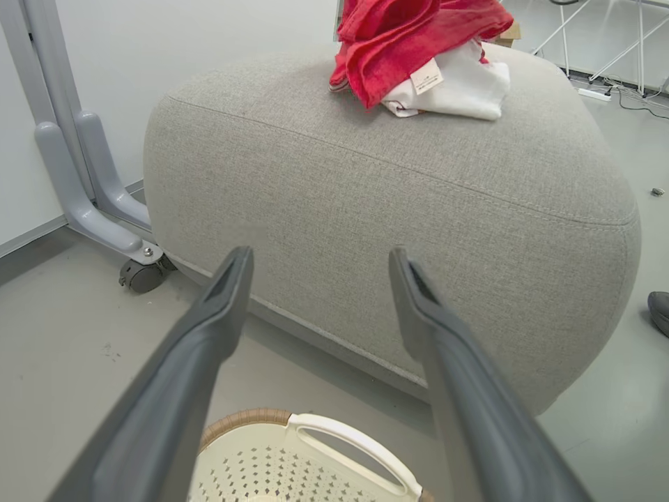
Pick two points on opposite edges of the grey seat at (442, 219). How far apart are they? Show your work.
Physical size: about 52.8 cm
Endpoints: (143, 180), (641, 246)
Apparent size = sqrt((641 - 143)^2 + (246 - 180)^2) = 502 px
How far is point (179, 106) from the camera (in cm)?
39.3
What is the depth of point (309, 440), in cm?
29.3
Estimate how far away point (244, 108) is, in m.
0.364
